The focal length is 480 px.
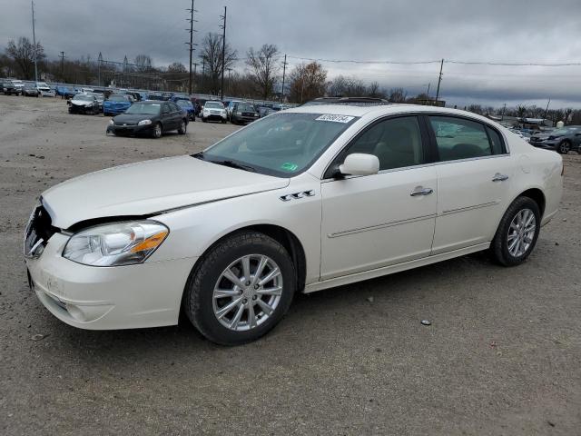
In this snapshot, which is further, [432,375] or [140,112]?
[140,112]

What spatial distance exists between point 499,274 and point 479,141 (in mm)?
1352

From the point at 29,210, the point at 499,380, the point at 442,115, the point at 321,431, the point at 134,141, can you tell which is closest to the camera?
the point at 321,431

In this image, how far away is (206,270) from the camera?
297 centimetres

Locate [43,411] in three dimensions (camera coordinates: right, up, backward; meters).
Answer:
(-1.29, -1.01, -2.51)

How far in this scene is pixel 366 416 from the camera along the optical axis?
2.59 metres

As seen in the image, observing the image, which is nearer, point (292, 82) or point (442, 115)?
point (442, 115)

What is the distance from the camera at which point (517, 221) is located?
16.1 ft

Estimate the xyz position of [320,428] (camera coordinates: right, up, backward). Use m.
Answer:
(0.15, -1.08, -2.48)

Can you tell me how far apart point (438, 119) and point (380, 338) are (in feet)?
6.74

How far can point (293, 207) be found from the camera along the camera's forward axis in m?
3.29

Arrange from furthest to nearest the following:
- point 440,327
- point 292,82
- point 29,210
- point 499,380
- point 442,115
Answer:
point 292,82
point 29,210
point 442,115
point 440,327
point 499,380

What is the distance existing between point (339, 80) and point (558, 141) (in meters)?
54.7

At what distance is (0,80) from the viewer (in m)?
62.9

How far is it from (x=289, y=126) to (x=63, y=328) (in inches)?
93.7

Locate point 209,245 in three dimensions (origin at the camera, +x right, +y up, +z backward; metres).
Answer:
(-0.50, -0.17, -2.96)

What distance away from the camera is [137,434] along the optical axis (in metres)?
2.38

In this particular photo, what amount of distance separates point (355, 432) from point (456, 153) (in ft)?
9.08

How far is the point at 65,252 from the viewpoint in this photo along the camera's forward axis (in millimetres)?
2830

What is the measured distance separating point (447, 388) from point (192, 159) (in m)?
2.76

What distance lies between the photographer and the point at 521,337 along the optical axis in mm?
3543

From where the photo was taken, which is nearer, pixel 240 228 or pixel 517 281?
pixel 240 228

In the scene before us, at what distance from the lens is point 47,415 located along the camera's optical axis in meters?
2.48
